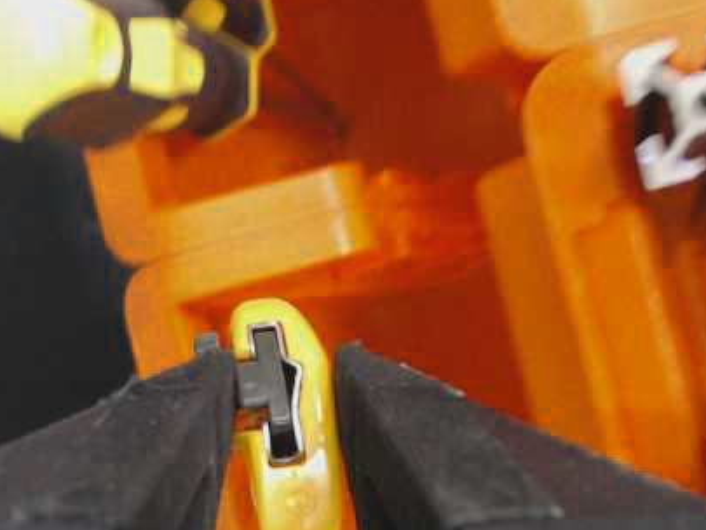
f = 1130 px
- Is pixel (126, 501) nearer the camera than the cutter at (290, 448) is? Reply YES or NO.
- YES
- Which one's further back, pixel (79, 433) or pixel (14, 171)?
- pixel (14, 171)
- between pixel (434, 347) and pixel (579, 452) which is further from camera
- pixel (434, 347)
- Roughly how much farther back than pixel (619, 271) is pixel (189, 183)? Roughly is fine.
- approximately 93 mm
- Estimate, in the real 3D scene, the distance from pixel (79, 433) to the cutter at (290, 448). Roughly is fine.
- approximately 50 mm
